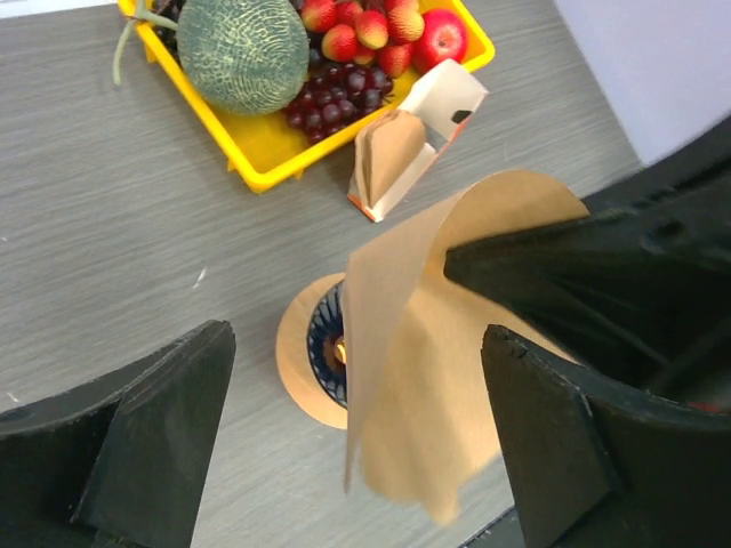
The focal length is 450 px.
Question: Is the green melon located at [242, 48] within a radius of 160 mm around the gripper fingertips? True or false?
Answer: False.

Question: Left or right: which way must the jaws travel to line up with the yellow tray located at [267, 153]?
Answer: Left.

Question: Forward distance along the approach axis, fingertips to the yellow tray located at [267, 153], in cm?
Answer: Roughly 35.1 cm.

